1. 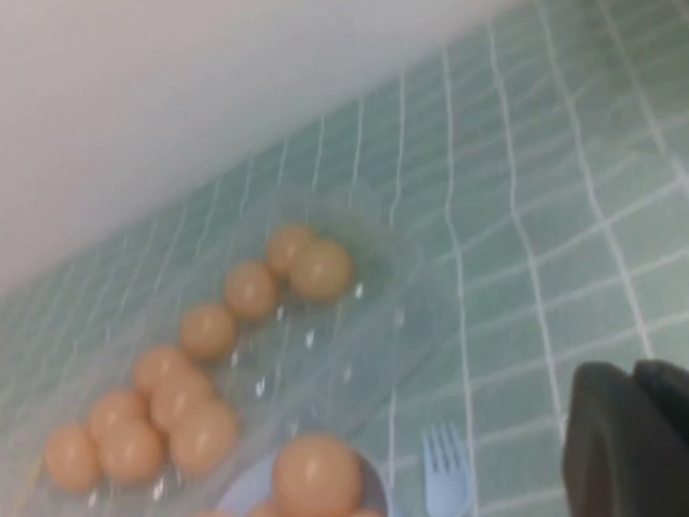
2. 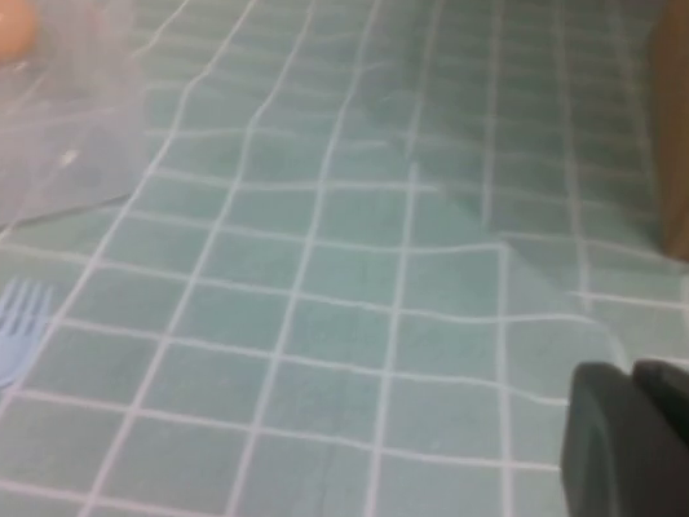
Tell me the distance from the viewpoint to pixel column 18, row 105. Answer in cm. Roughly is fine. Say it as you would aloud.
forty-five centimetres
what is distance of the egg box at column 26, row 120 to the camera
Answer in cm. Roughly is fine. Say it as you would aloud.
thirty-four centimetres
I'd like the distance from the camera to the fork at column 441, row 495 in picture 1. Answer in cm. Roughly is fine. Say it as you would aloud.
thirty-eight centimetres
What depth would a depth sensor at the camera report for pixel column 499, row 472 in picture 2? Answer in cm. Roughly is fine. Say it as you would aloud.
twenty-nine centimetres
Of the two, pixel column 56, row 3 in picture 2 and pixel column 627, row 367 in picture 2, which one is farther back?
pixel column 56, row 3 in picture 2
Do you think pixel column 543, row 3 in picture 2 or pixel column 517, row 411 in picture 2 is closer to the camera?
pixel column 517, row 411 in picture 2
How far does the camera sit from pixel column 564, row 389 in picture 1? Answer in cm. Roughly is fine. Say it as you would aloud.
thirty-nine centimetres
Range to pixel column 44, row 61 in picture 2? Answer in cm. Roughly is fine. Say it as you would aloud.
forty-nine centimetres
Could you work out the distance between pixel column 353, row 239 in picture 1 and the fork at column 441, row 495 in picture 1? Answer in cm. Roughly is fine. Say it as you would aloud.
twenty-four centimetres
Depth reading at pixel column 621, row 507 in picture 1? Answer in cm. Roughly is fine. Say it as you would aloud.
eight centimetres
